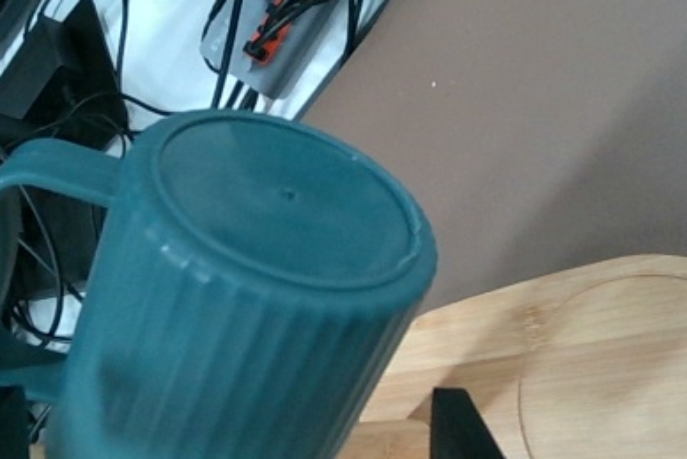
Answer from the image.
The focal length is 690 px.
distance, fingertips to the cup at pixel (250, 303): 5.2 cm
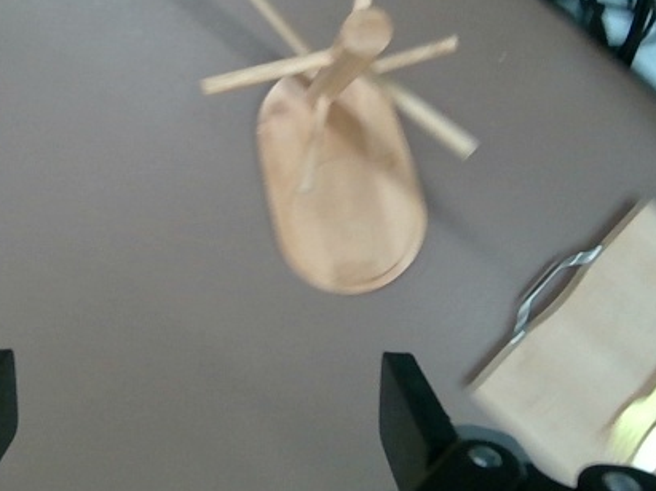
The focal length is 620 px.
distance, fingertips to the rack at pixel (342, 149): 43.9 cm
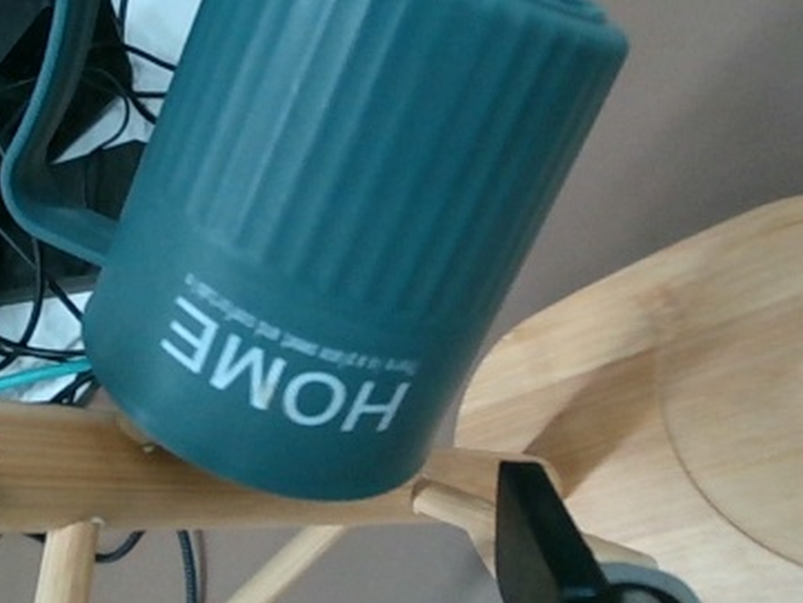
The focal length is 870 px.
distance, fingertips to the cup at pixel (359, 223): 6.9 cm
